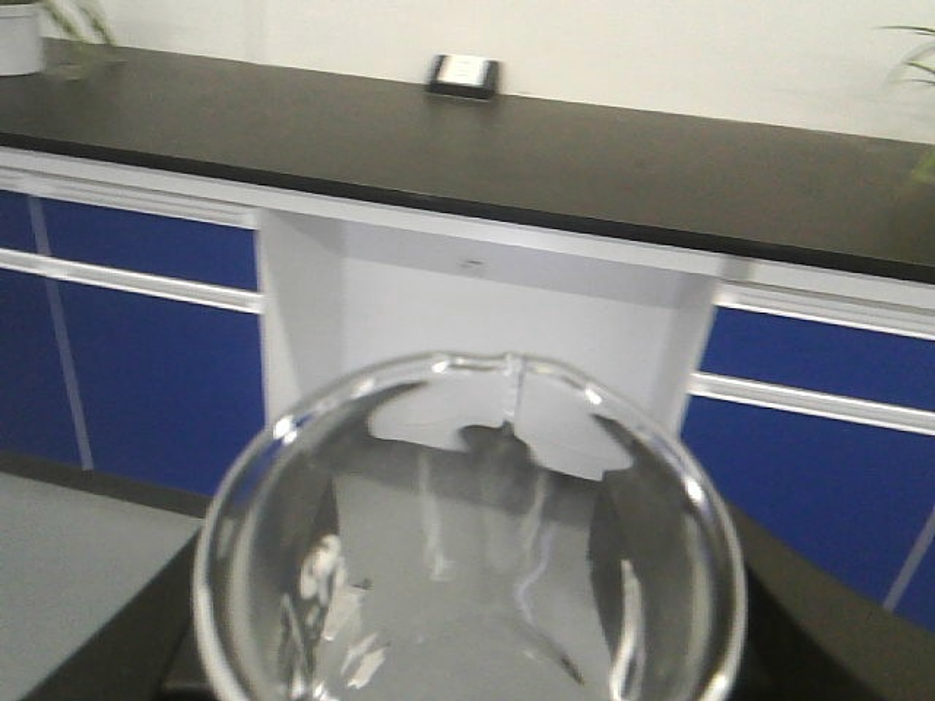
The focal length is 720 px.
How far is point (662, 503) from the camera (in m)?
0.097
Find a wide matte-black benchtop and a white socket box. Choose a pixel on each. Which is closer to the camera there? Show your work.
Wide matte-black benchtop: at (585, 154), depth ≈ 122.6 cm
White socket box: at (465, 75), depth ≈ 156.8 cm
Depths: 122.6 < 156.8
Closer to the camera: wide matte-black benchtop
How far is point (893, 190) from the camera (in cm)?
116.8
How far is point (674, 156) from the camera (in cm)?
124.8
